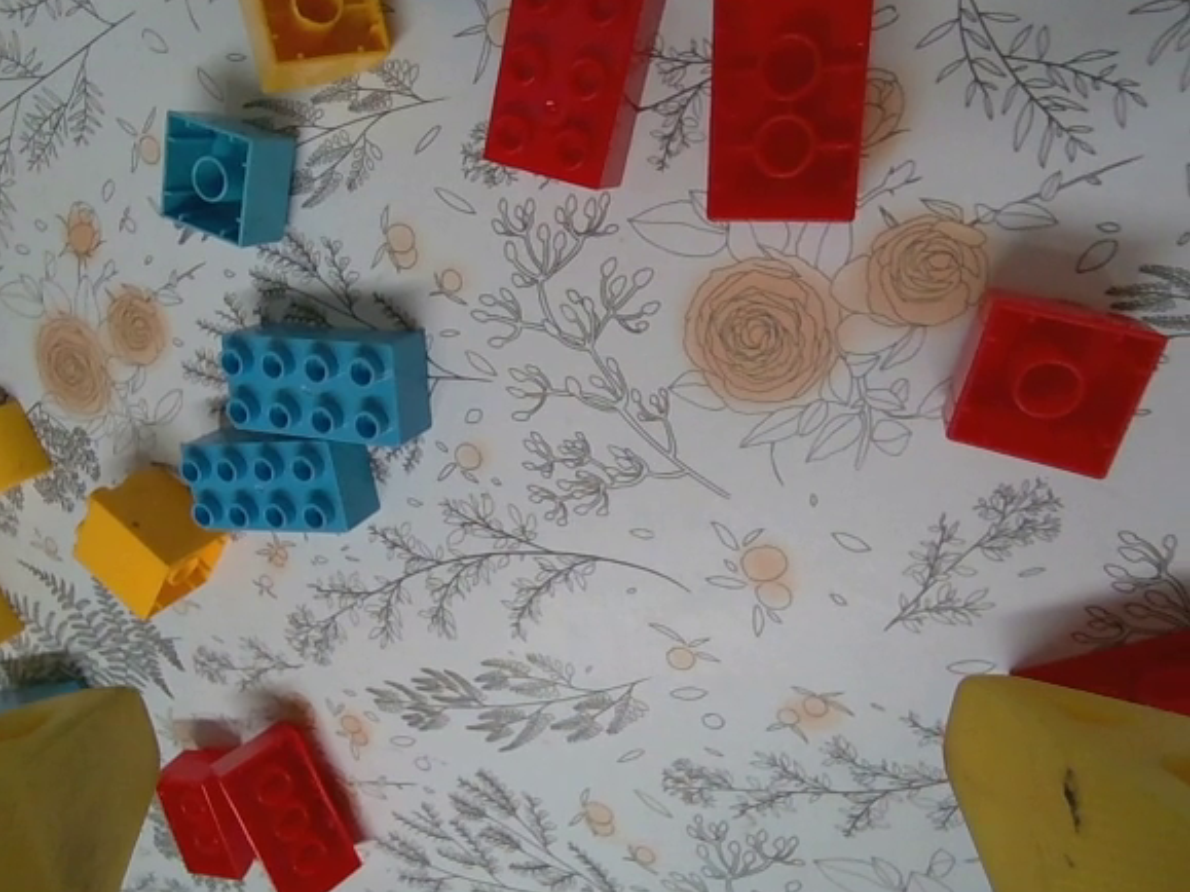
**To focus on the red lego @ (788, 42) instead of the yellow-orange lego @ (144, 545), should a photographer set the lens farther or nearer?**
nearer

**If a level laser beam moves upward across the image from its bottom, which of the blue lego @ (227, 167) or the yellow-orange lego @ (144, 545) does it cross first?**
the yellow-orange lego

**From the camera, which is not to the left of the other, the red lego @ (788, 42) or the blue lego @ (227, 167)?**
the red lego

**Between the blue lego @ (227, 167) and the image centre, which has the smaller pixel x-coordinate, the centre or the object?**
the object

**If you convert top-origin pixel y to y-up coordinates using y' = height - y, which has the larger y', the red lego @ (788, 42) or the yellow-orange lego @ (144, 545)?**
the red lego

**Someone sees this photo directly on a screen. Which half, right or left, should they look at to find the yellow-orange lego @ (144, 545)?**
left

